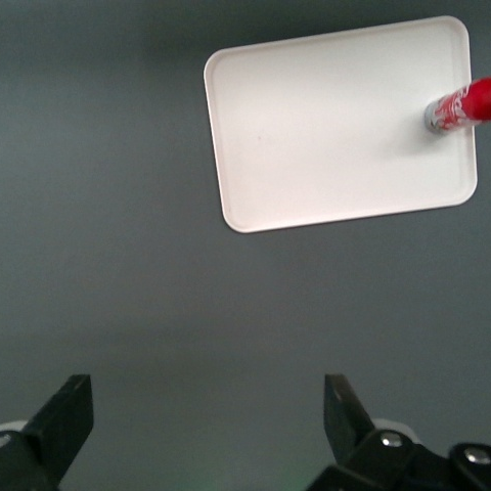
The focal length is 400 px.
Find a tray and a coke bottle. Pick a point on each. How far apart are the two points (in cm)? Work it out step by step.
Tray: at (326, 123), depth ≈ 57.4 cm
Coke bottle: at (474, 100), depth ≈ 45.0 cm
Difference across the image ≈ 14.0 cm
Depth difference = 57.4 - 45.0 = 12.4 cm
Total distance = √(difference across the image² + depth difference²) = √(14.0² + 12.4²) = 18.7 cm
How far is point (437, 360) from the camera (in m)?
0.62
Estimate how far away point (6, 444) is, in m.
0.10
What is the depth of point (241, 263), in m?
0.61
